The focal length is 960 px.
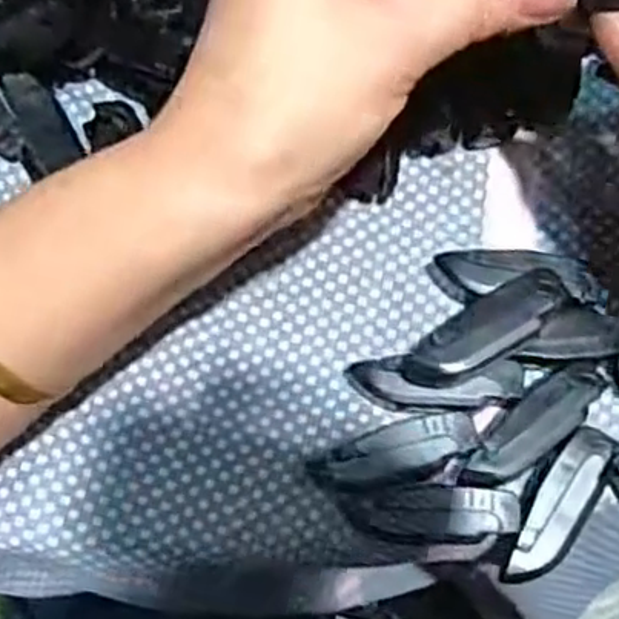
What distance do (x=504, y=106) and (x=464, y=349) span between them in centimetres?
10.0

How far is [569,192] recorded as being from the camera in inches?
13.21

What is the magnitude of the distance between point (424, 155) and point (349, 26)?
0.393 ft

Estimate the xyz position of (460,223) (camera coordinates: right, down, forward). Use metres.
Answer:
(0.053, -0.030, 0.335)

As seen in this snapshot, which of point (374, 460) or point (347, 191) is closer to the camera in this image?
point (374, 460)

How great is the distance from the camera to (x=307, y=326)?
1.078 ft

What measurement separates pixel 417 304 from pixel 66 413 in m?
0.12

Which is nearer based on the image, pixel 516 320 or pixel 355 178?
pixel 516 320

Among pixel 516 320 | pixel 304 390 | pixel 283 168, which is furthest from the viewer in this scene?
pixel 304 390

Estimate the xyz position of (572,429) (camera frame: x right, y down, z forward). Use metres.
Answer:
(0.084, 0.038, 0.298)

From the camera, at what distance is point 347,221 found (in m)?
0.34

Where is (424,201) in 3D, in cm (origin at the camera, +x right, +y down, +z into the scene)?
(4.1, -3.8, 33.8)

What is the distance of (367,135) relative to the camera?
24.0 centimetres

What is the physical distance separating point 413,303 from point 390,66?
0.368 feet

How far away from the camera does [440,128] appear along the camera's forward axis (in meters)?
0.34

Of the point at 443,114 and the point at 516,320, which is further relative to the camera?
the point at 443,114

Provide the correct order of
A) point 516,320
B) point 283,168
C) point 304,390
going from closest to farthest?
point 283,168, point 516,320, point 304,390

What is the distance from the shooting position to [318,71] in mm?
225

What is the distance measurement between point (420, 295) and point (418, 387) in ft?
0.12

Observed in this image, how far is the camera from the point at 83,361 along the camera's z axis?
0.26 meters

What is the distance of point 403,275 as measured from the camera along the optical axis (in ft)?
1.09

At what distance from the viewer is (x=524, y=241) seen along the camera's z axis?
332 millimetres

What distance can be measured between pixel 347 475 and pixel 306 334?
0.173 ft
